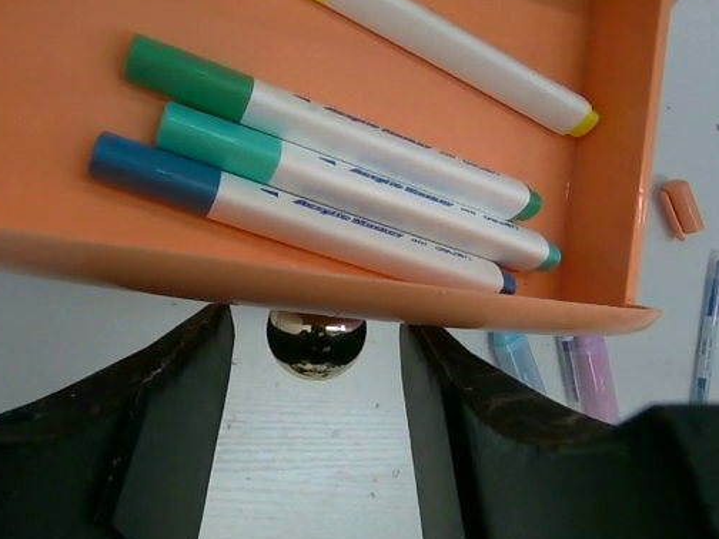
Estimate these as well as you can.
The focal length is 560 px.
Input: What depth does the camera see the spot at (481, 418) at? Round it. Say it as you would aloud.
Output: eight centimetres
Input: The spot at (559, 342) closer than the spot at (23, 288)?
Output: no
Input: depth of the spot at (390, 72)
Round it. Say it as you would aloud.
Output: sixteen centimetres
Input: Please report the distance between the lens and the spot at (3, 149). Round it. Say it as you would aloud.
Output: thirteen centimetres
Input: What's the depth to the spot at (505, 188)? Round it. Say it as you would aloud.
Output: seventeen centimetres
